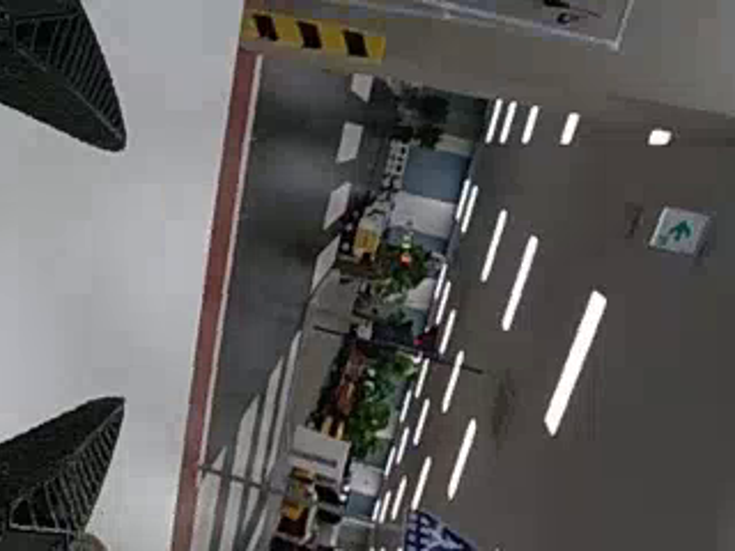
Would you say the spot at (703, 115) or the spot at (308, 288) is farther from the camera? The more distant is the spot at (308, 288).
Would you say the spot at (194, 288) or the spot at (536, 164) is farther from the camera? The more distant is the spot at (536, 164).
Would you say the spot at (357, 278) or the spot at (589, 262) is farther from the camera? The more distant is the spot at (357, 278).
